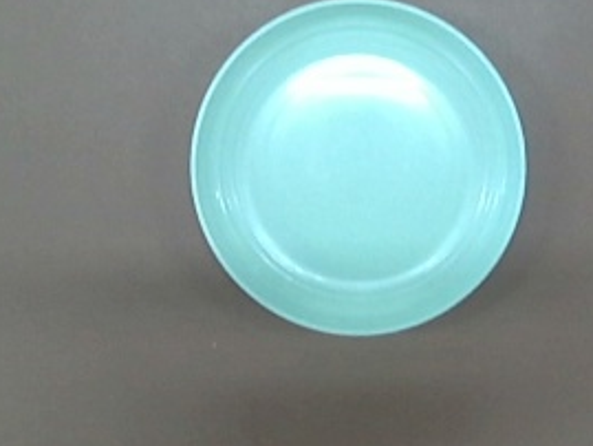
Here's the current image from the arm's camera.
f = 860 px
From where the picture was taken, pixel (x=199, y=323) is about 54.8 centimeters away.
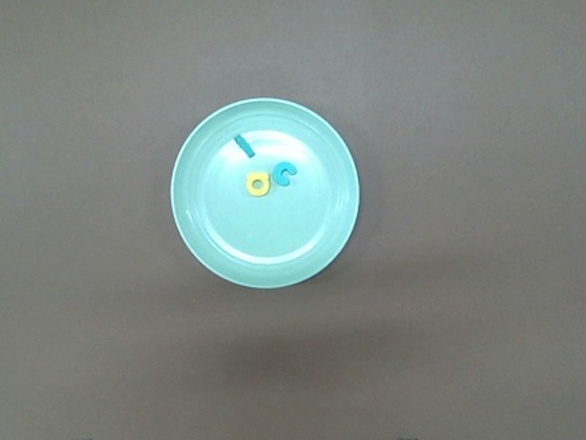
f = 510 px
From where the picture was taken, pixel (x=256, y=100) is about 52.1 centimeters away.
